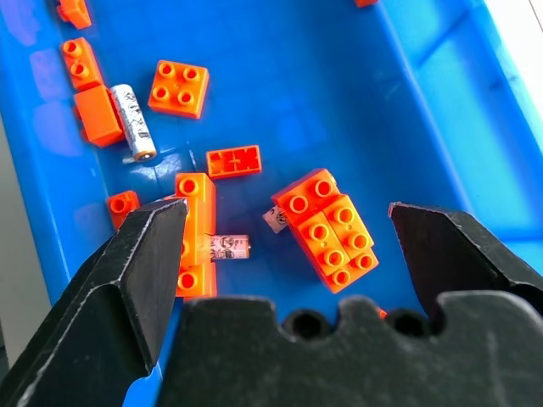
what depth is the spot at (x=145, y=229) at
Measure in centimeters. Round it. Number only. 7
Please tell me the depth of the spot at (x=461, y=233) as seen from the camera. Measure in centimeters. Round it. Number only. 7
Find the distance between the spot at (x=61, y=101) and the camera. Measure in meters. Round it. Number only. 0.18
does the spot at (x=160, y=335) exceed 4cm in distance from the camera yes
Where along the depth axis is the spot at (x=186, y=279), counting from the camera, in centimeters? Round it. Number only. 16
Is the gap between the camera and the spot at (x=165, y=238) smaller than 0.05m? no
